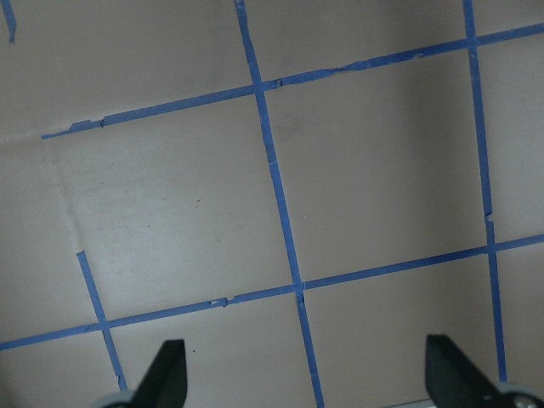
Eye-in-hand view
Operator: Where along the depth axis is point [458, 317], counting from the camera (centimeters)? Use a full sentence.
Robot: The z-distance from the camera to point [458, 317] is 49.5 cm.
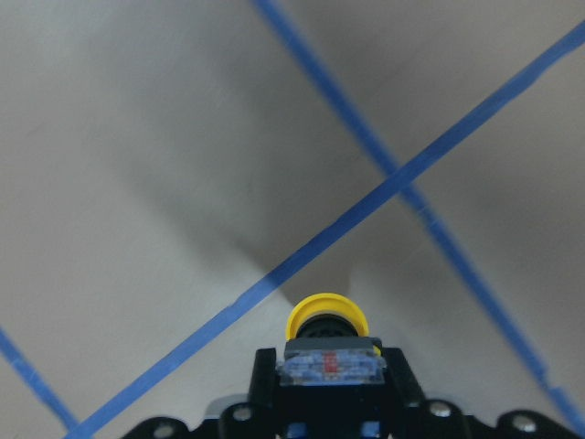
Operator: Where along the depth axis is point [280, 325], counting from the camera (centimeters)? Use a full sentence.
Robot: The z-distance from the camera to point [280, 325] is 25.1 cm.
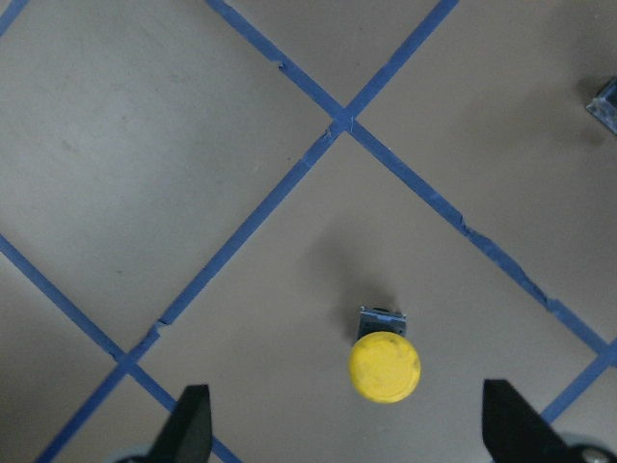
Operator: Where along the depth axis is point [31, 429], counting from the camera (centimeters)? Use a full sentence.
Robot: The z-distance from the camera to point [31, 429] is 34.7 cm.
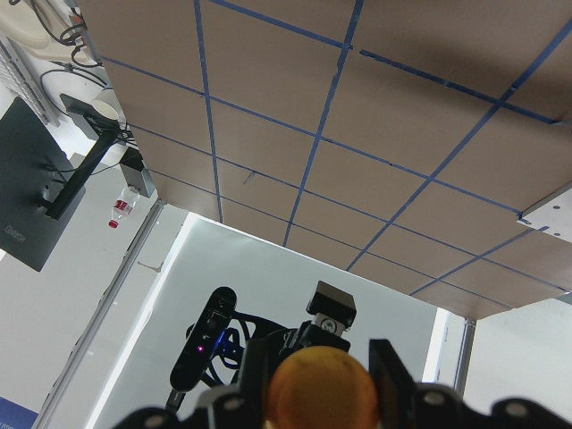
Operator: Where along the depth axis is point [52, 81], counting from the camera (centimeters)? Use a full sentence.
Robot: The z-distance from the camera to point [52, 81] is 116.8 cm.
